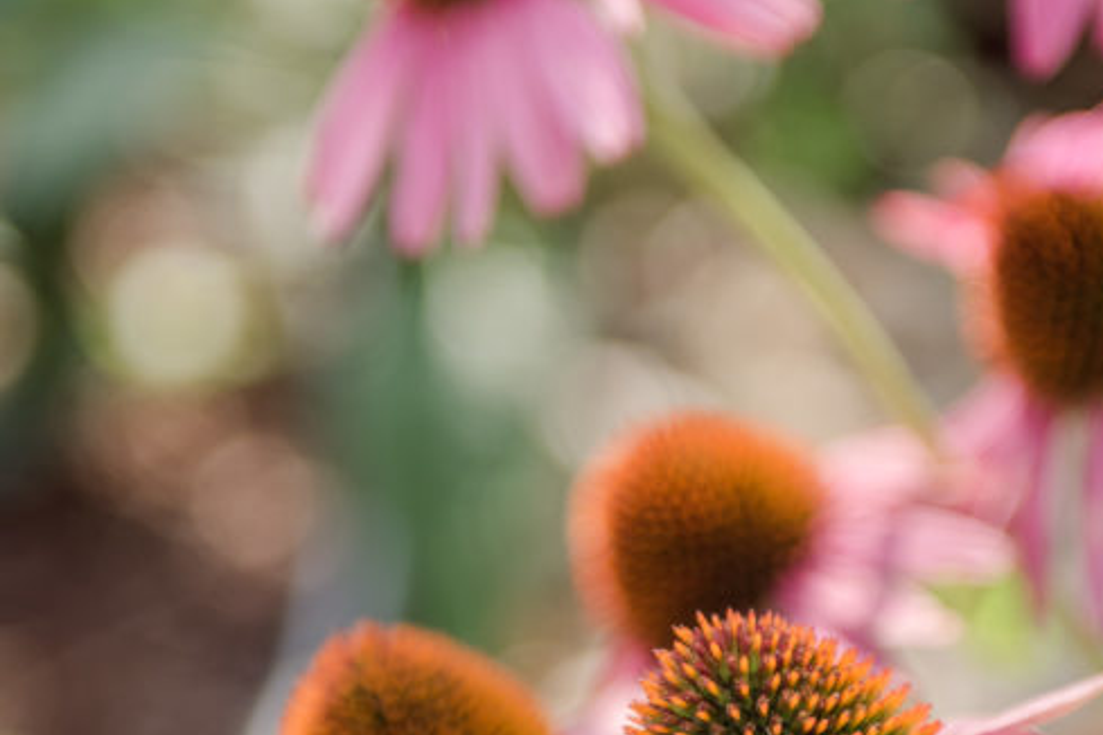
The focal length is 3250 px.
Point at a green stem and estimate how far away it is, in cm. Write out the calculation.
Pixel: (790, 255)
Opposite edges: (648, 89), (934, 449)
Apparent span = sqrt((934 - 648)^2 + (449 - 89)^2) = 460 px
Real span ≈ 5.5 cm
Distance = focal length * real span / apparent span = 3250 * 5.5 / 460 = 38.9 cm
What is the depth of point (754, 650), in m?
0.313
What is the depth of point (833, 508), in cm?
41.1
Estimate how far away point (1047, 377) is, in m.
0.401
